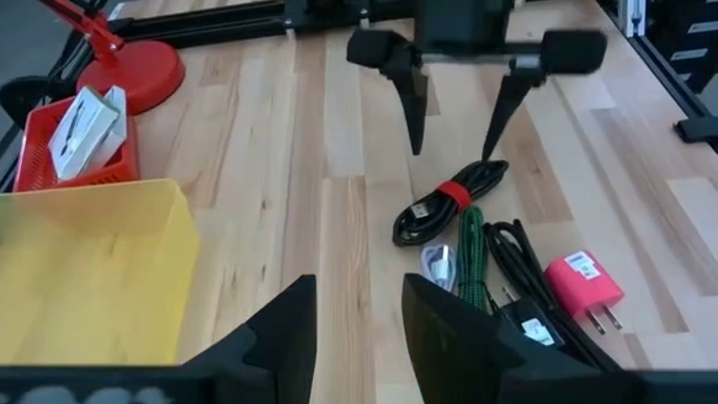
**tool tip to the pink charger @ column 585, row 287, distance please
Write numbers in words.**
Twenty-four centimetres.

